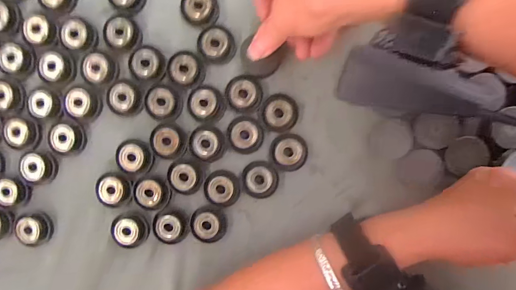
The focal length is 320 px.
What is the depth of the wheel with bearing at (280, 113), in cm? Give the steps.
Edge pixels: (280, 93), (280, 132)
Physical span ≈ 3.3 cm
Span in the image = 132 - 93 = 39 px
Distance = focal length × physical span / span in the image = 320 × 3.3 / 39 = 27.1 cm
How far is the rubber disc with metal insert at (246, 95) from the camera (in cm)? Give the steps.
Edge pixels: (225, 93), (262, 93)
Physical span ≈ 3.2 cm
Span in the image = 262 - 225 = 37 px
Distance = focal length × physical span / span in the image = 320 × 3.2 / 37 = 27.7 cm
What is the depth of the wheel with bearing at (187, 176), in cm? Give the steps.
Edge pixels: (166, 176), (203, 176)
Physical span ≈ 3.2 cm
Span in the image = 203 - 166 = 37 px
Distance = focal length × physical span / span in the image = 320 × 3.2 / 37 = 27.7 cm
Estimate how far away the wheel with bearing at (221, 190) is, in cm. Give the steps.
Edge pixels: (203, 188), (240, 188)
Physical span ≈ 3.2 cm
Span in the image = 240 - 203 = 37 px
Distance = focal length × physical span / span in the image = 320 × 3.2 / 37 = 27.7 cm
